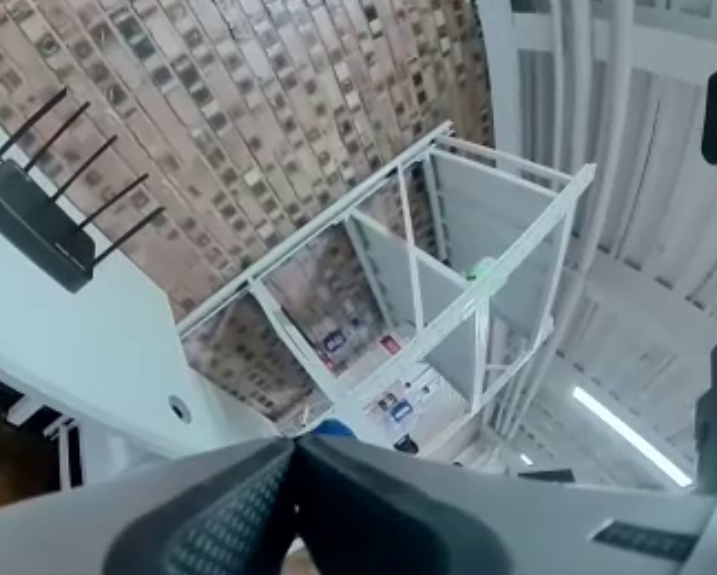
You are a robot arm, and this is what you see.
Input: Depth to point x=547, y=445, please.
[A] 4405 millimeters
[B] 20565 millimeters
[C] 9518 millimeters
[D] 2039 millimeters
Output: A
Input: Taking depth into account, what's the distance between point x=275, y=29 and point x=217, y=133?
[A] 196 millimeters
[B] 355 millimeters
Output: B
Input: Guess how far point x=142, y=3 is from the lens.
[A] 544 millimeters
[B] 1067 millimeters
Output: A
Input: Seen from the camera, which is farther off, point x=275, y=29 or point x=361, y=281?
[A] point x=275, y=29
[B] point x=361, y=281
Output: B
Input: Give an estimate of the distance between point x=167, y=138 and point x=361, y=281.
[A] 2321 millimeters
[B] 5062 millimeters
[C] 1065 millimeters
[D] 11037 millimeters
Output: C
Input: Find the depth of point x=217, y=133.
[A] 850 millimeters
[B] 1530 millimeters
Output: A
